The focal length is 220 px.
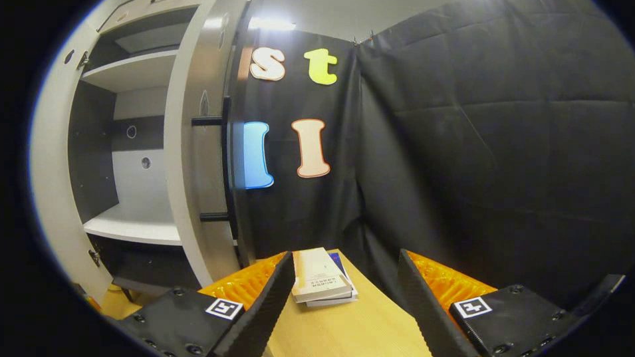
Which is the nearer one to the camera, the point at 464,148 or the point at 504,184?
the point at 504,184

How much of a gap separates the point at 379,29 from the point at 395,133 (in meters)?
0.88

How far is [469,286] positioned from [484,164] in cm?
59.5

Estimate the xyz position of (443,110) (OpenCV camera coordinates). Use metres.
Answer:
(0.433, -0.265, 0.609)

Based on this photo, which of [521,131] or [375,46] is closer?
[521,131]

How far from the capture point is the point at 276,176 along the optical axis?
0.91 m

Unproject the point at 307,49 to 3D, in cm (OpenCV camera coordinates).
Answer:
(-8.2, -80.5, 98.5)

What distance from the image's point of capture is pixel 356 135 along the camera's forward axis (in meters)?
1.07

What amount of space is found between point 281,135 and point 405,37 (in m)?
0.79

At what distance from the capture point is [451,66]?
21.50 inches

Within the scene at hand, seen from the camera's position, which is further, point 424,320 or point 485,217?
point 485,217

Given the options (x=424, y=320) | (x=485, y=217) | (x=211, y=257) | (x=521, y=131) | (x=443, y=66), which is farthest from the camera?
(x=443, y=66)

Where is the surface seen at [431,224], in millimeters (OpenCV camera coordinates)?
(423, 206, 709)

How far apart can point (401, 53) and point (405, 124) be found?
405 millimetres

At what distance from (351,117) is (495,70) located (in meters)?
0.77

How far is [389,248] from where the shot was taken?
901 millimetres

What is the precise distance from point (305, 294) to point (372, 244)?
57.7cm

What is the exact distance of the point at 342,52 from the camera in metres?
1.08

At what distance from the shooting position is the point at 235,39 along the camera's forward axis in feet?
1.01

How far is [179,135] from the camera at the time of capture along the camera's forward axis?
0.430 feet

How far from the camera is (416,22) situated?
64.2 centimetres

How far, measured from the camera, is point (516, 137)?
0.38 metres

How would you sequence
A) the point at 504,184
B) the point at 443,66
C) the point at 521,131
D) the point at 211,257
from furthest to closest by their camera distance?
the point at 443,66
the point at 504,184
the point at 521,131
the point at 211,257
